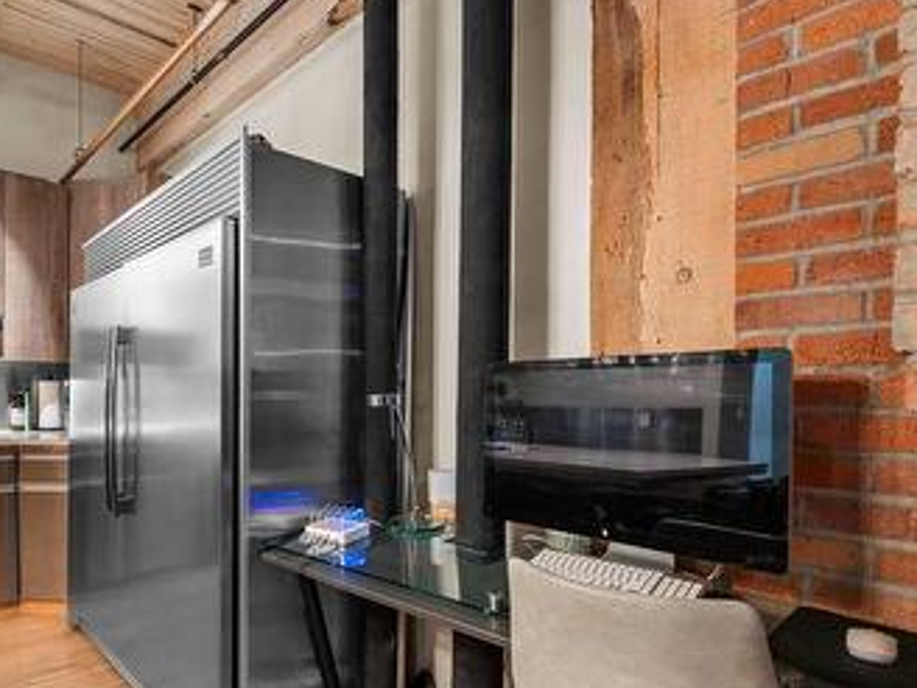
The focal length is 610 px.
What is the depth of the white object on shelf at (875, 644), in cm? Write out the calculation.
Opposite edges: (844, 640), (899, 651)
Physical span ~ 10.0 cm
Span in the image = sqrt((899 - 844)**2 + (651 - 640)**2) = 56 px
Depth = focal length * physical span / span in the image = 610 * 10.0 / 56 = 108.9 cm
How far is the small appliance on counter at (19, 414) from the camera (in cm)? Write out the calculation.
Opposite edges: (18, 391), (18, 431)
Physical span ~ 26.7 cm
Span in the image = 431 - 391 = 40 px
Depth = focal length * physical span / span in the image = 610 * 26.7 / 40 = 407.2 cm
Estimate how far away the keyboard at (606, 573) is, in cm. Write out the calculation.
Opposite edges: (529, 561), (704, 592)
Physical span ~ 40.0 cm
Span in the image = sqrt((704 - 529)**2 + (592 - 561)**2) = 178 px
Depth = focal length * physical span / span in the image = 610 * 40.0 / 178 = 137.1 cm
